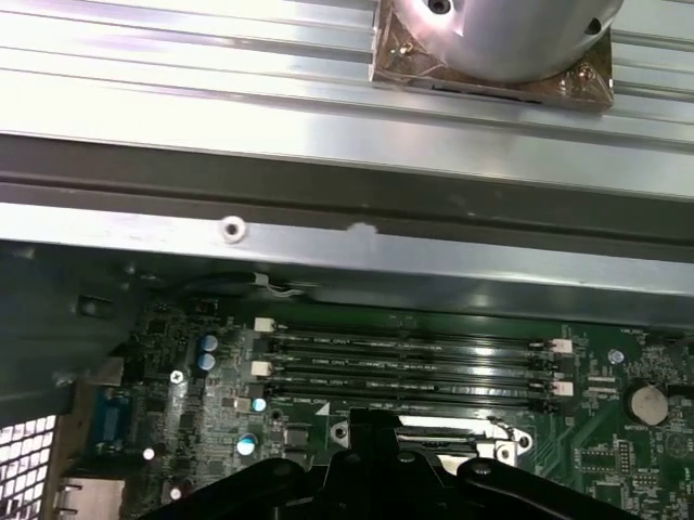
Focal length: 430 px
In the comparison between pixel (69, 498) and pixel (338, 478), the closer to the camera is pixel (338, 478).
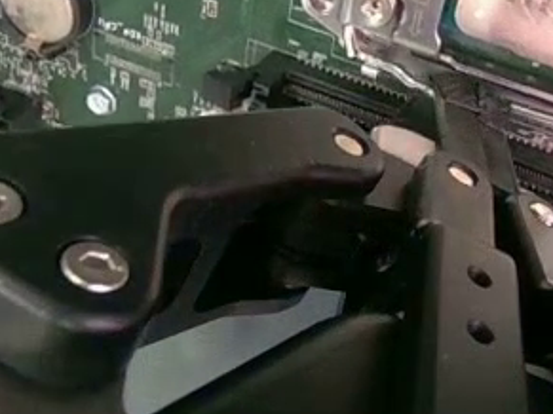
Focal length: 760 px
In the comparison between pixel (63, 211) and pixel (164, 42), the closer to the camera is pixel (63, 211).
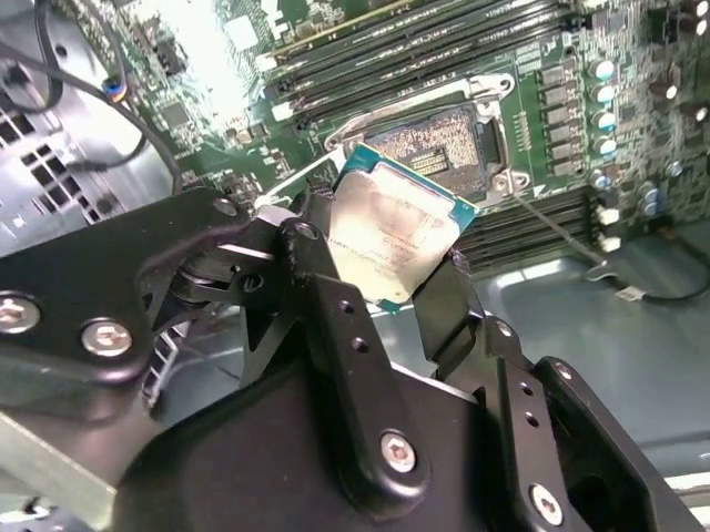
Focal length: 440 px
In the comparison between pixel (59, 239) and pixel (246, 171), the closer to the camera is pixel (59, 239).
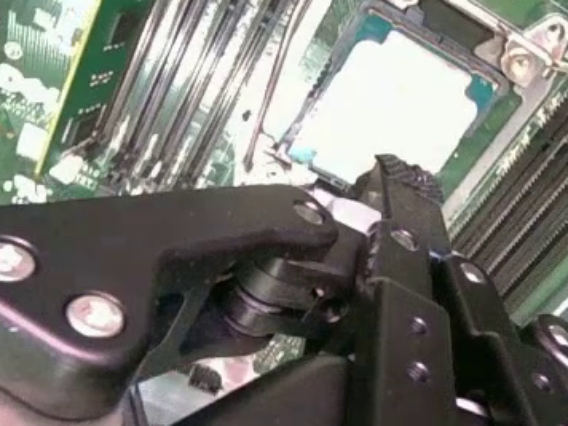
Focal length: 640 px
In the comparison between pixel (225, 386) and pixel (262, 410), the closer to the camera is pixel (262, 410).
